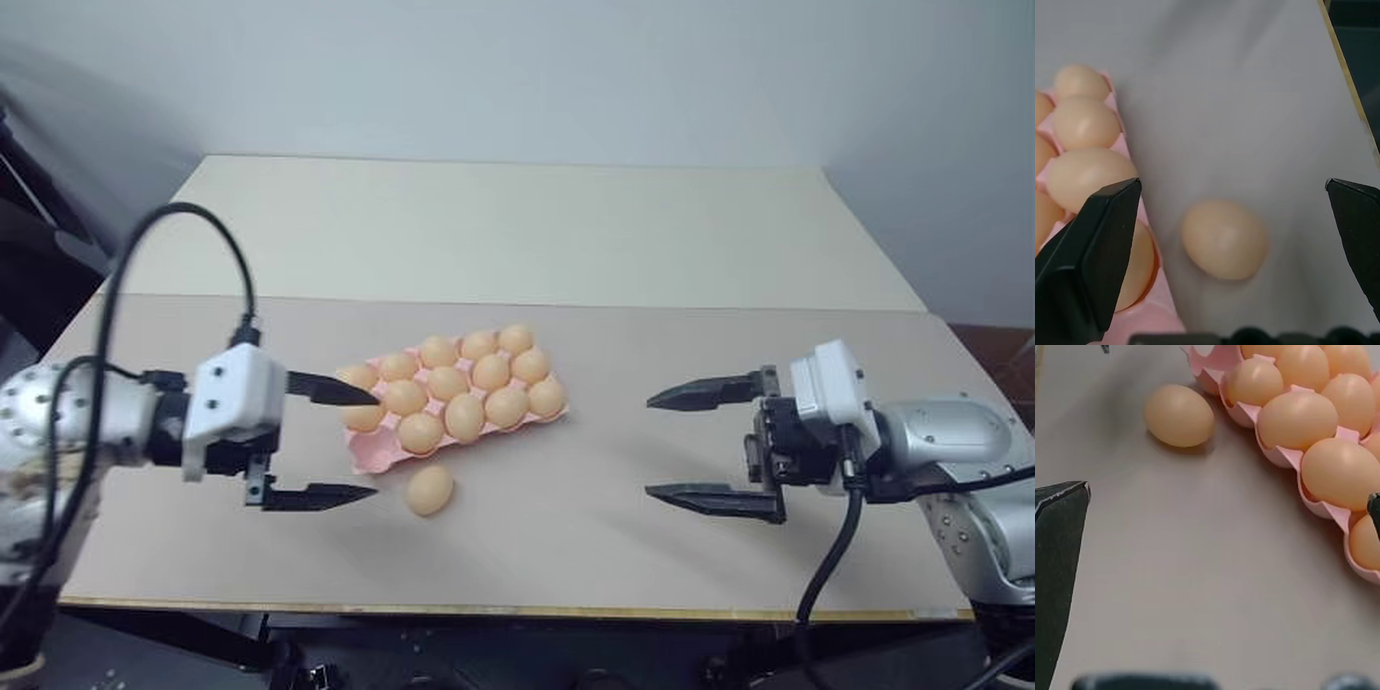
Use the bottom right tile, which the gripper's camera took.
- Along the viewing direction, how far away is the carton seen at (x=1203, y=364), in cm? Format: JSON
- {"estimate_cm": 35.5}
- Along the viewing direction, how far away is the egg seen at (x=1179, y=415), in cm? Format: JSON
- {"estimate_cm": 28.9}
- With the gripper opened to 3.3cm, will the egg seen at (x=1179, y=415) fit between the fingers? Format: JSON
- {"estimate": false}
